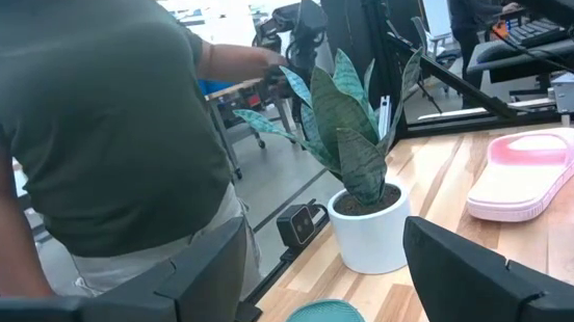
Q1. In terms of the image's left and right, which way does the dark green shirt @ (x=79, y=56) go to reach the white pot @ (x=370, y=233)?
A1. right

Q2. Tell me: does a rightward step of the gripper take it toward the potted plant @ (x=368, y=207)? Answer yes or no.
A2. Yes.

Q3. Suppose the gripper extends 200 millimetres forward. Do the fingertips end up beyond the point level with the dark green shirt @ (x=79, y=56)? Answer yes or no.
A3. No.

Q4. If the white pot @ (x=370, y=233) is your reference, is the dark green shirt @ (x=79, y=56) up or down in this image?
A4. up

Q5. quick one: in the image, would the dark green shirt @ (x=79, y=56) go down or up to get to the potted plant @ (x=368, y=207)?
A5. down

